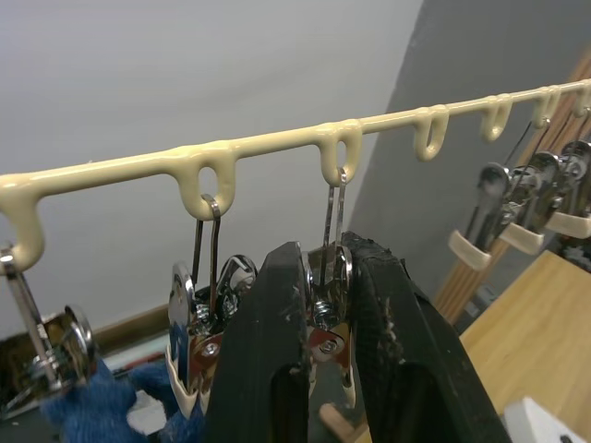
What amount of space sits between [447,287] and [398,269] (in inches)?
21.32

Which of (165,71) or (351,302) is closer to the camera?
(351,302)

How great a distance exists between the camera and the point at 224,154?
91 mm

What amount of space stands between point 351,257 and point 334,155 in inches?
1.23

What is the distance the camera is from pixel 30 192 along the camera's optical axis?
7.5cm

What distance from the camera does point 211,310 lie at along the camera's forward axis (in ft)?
0.35

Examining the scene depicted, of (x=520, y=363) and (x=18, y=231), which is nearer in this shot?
(x=18, y=231)

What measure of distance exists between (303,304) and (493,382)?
332 millimetres

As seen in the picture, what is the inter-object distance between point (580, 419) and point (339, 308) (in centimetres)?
35.4

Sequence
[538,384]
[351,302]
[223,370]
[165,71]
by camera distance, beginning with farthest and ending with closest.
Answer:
[165,71] → [538,384] → [351,302] → [223,370]

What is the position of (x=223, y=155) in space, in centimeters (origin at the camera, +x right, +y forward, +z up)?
(-1.8, 9.0, 1.6)

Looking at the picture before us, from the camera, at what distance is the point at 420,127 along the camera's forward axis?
121 millimetres

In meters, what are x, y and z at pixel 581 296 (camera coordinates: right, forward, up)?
(0.364, 0.452, -0.099)

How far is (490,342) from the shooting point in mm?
357

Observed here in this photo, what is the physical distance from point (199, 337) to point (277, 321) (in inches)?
1.96

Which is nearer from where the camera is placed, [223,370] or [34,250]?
[223,370]

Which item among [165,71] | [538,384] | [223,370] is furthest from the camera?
[165,71]

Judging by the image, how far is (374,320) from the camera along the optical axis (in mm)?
68

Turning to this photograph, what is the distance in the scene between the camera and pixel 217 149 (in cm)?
9.0

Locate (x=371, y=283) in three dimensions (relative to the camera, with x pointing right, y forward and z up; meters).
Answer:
(0.016, 0.074, -0.013)

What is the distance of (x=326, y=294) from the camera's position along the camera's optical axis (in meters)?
0.09

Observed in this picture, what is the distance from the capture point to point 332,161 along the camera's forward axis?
10.4 cm

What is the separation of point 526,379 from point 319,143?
352 mm
